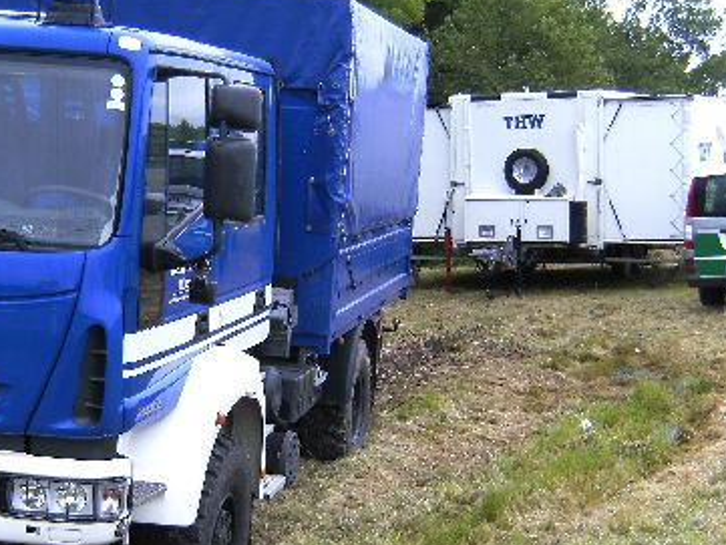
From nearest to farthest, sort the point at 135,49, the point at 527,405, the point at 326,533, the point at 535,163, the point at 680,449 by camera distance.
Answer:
the point at 135,49, the point at 326,533, the point at 680,449, the point at 527,405, the point at 535,163

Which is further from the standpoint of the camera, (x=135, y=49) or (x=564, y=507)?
(x=564, y=507)

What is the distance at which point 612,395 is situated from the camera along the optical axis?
502 inches

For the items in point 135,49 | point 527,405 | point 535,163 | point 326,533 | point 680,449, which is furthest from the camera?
point 535,163

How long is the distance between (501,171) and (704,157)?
306 cm

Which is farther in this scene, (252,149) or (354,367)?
(354,367)

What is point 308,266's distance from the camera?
8279 mm

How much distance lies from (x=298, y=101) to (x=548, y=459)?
321 centimetres

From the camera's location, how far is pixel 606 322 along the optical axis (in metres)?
17.7

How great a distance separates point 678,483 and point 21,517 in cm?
465

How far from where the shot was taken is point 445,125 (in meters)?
21.4

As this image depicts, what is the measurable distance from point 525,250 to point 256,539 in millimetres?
13607

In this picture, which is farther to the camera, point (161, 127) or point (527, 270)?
point (527, 270)

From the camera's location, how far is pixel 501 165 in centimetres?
2105

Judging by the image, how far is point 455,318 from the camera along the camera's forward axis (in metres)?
18.7

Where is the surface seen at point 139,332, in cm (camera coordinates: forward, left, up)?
(559, 88, -24)

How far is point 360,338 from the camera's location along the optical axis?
10.3m

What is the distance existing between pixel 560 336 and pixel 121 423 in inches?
459

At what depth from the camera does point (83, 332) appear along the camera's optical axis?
528 cm

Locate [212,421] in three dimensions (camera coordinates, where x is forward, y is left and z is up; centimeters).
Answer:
(622, 66, -65)

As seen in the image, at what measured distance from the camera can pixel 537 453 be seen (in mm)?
10088

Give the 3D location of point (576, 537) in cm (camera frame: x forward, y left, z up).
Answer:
(763, -113, -141)

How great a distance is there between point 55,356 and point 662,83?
4376cm
